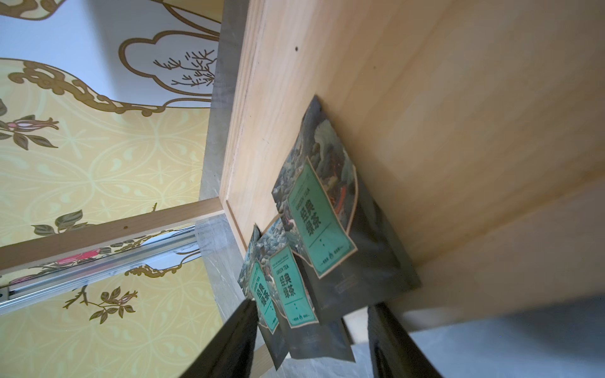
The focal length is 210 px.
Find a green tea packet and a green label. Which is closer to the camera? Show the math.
Green tea packet: at (358, 269), depth ≈ 9.8 cm
Green label: at (286, 274), depth ≈ 15.7 cm
Compare the depths: 9.8 < 15.7
Answer: green tea packet
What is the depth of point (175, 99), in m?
0.305
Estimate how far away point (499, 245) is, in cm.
6.1
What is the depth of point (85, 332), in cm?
48.9
